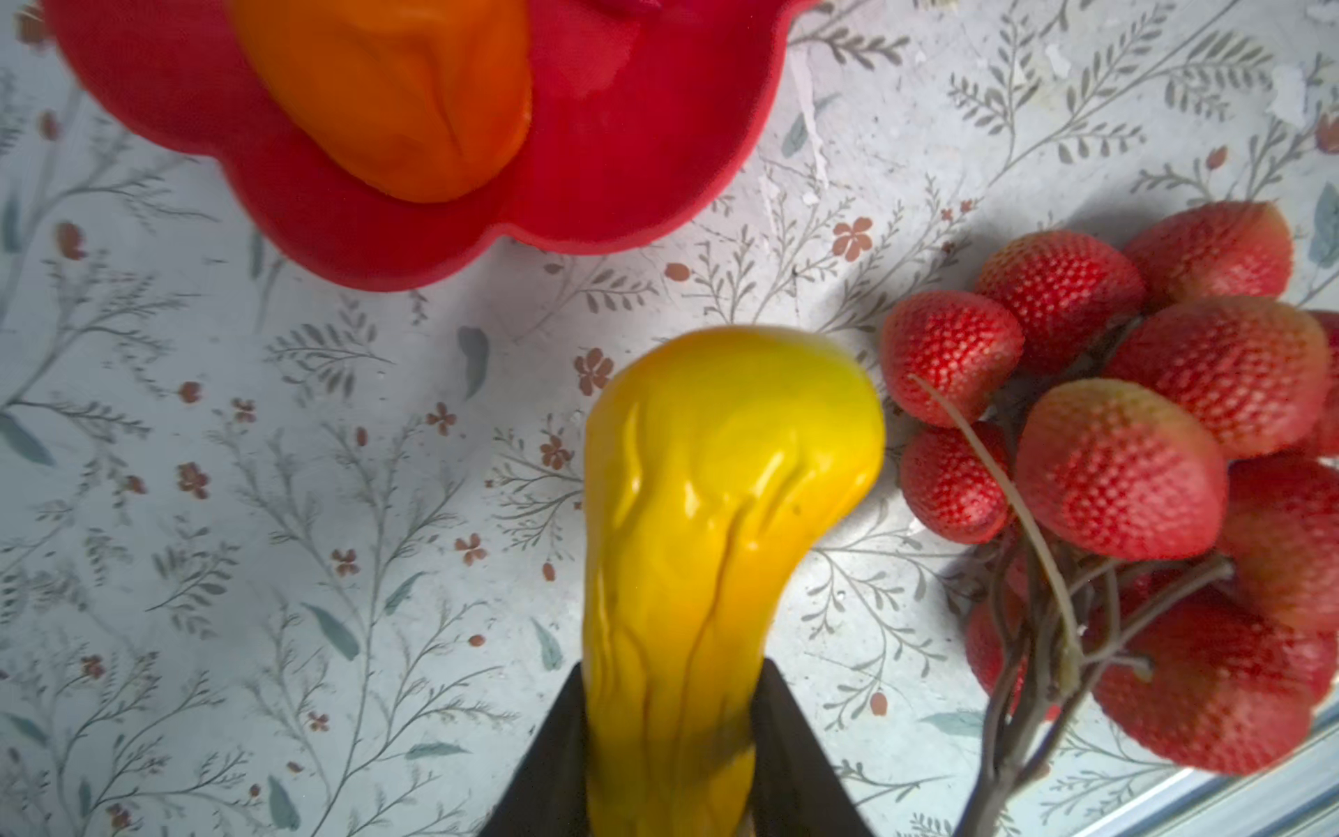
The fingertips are 9.8 centimetres off the table.
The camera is 17.9 centimetres above the table.
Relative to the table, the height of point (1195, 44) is 0.0 centimetres.
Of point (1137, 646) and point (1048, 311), point (1048, 311) is lower.
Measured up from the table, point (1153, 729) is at 7.1 centimetres.
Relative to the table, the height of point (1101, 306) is 3.5 centimetres.
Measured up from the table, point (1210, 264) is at 3.6 centimetres.
